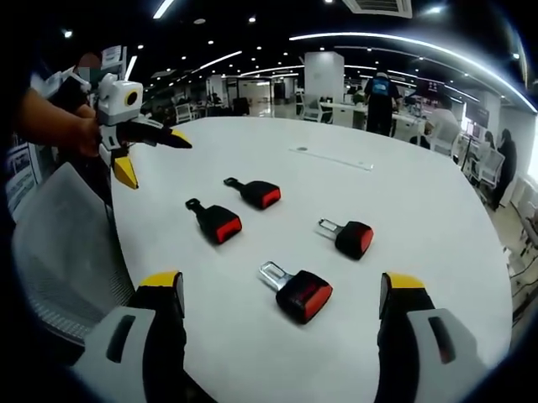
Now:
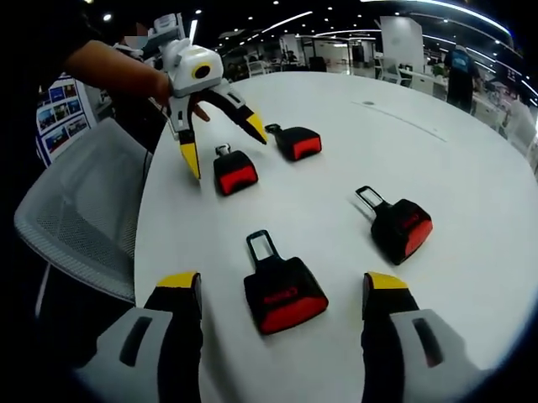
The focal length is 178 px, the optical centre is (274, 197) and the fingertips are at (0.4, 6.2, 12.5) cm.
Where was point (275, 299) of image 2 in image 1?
[304, 295]
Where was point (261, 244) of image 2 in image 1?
[272, 271]
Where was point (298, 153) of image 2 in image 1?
[265, 202]
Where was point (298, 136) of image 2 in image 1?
[261, 189]
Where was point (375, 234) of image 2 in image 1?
[339, 246]
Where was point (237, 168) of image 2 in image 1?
[227, 221]
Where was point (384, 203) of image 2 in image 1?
[338, 227]
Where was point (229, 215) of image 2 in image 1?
[229, 259]
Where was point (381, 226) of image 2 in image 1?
[341, 240]
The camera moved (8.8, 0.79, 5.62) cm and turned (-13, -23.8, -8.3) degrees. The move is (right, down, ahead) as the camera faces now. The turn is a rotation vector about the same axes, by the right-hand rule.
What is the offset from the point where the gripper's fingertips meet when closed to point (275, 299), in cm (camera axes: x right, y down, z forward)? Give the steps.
Match in image 1: (304, 295)
Lens distortion: large, but it has little effect on this depth
Corrected for the turn = (304, 295) rotated by (13, 23.8, 8.3) degrees = (370, 266)
Shift in x = 370 - 275 = 95 px
Pixels from centre = 370 - 274 = 96 px
Depth = (focal length · move right - pixels from centre · move ahead) / shift = (178 · 8.8 - 96 · 5.62) / 95 = (1566.4 - 539.52) / 95 = 1026.88 / 95 = 10.8 cm
Right of the camera ≈ 0.1 cm
Down from the camera ≈ 7.1 cm
From the fingertips = (right, down, depth) - fingertips = (0.1, 7.1, 10.8) - (0.4, 6.2, 12.5) = (-0.3, 0.9, -1.7) cm
Would the fingertips close on that exact spot? yes
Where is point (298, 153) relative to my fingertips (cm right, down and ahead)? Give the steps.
Match in image 1: (265, 202)
Lens distortion: small
Corrected for the turn = (265, 202) rotated by (13, 23.8, 8.3) degrees = (345, 164)
Shift in x = 345 - 298 = 47 px
Pixels from centre = 345 - 274 = 71 px
Depth = (focal length · move right - pixels from centre · move ahead) / shift = (178 · 8.8 - 71 · 5.62) / 47 = (1566.4 - 399.02) / 47 = 1167.38 / 47 = 24.8 cm
Right of the camera ≈ 3.6 cm
Down from the camera ≈ -6.4 cm
From the fingertips = (right, down, depth) - fingertips = (3.6, -6.4, 24.8) - (0.4, 6.2, 12.5) = (3.2, -12.6, 12.3) cm
Would the fingertips close on that exact spot? no
